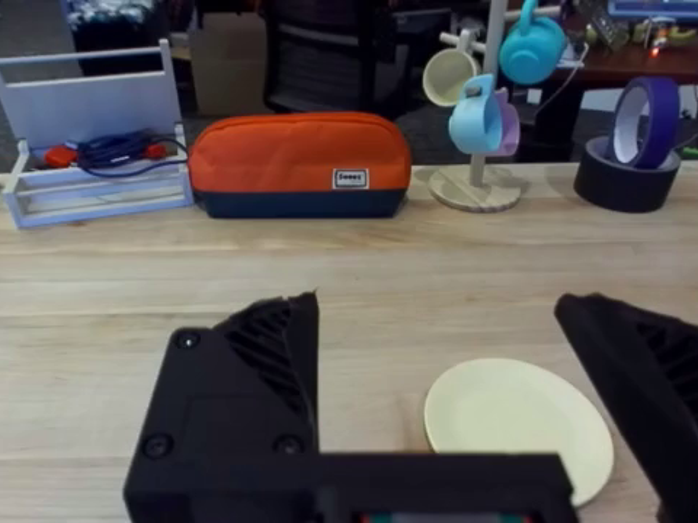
Operator: I'd like the distance from the camera to point <16, 288>. Measure in mm. A rough figure will do. Digits only.
Robot: 459
Operator: Need the farther of the plate at <519, 426> and point <178, 34> from the camera.
Robot: point <178, 34>
Operator: What is the distance between the camera and point <566, 143> (mm)? A rough figure will do. Digits only.
Robot: 1606
Operator: Now find how far point <178, 34> is from the plate at <519, 426>. Measure in mm. A rough figure will do. Digits only.
Robot: 3342
Operator: How much farther from the camera is point <463, 96> than point <575, 426> (mm)? A rough figure will do. Digits only.
Robot: 178
Operator: Measure how much further back point <48, 132> is relative to point <483, 419>. Measure in mm. A rough figure will do. Digits only.
Robot: 232
